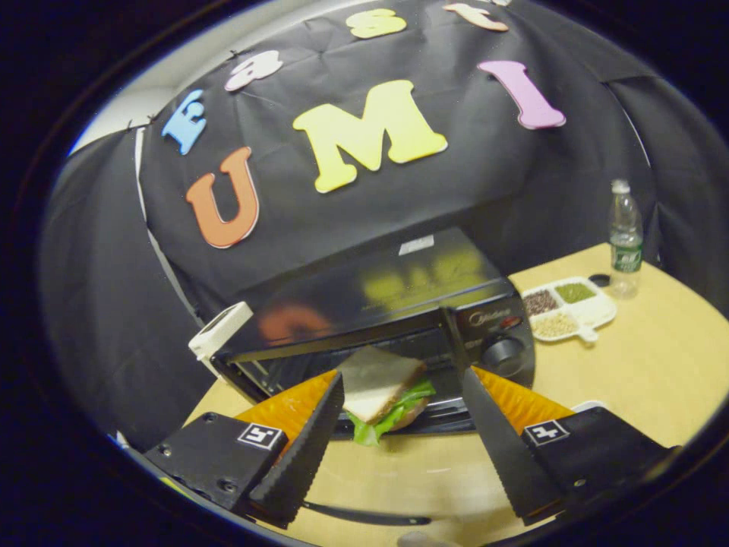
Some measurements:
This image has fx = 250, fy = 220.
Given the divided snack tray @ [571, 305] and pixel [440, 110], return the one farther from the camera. pixel [440, 110]
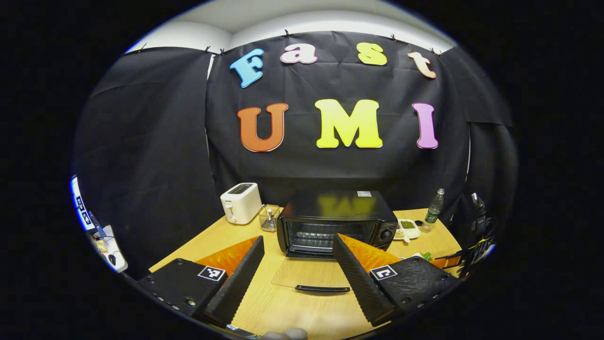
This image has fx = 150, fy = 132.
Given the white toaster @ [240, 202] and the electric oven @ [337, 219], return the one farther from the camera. the white toaster
